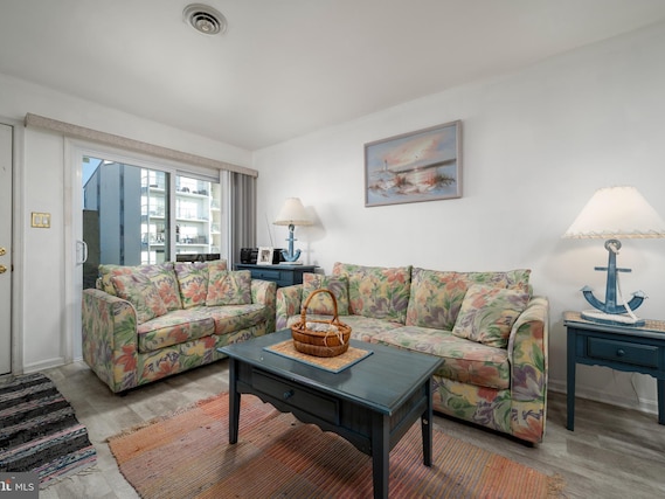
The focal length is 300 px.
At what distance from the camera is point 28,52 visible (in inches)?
84.1

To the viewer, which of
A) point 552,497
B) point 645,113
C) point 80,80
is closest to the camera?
point 552,497

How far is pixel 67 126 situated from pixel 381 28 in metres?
2.70

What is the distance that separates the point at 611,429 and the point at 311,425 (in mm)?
1723

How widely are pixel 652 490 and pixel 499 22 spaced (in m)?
2.50

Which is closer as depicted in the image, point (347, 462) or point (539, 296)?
point (347, 462)

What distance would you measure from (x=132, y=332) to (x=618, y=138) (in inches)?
140

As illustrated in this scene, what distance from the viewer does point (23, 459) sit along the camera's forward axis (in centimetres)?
145

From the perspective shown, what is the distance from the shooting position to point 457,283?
7.64ft

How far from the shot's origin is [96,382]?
7.65ft

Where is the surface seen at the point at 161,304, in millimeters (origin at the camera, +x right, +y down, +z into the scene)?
(-1507, 484, 2685)

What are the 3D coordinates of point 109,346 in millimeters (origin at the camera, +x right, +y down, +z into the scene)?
(-1532, 665, 2086)

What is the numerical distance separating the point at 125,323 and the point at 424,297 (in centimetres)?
216

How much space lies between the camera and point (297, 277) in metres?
3.28

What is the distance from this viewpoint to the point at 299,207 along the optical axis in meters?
3.42

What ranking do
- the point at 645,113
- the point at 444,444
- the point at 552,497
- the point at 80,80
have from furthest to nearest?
1. the point at 80,80
2. the point at 645,113
3. the point at 444,444
4. the point at 552,497

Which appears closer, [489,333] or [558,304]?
[489,333]

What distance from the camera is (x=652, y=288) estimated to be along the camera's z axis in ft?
6.37

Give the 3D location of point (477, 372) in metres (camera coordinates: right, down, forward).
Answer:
(0.79, 0.67, 1.66)

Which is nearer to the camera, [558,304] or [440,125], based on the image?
[558,304]

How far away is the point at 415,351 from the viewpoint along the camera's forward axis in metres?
1.87

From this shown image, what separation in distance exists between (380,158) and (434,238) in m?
0.98

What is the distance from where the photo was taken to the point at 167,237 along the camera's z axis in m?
3.52
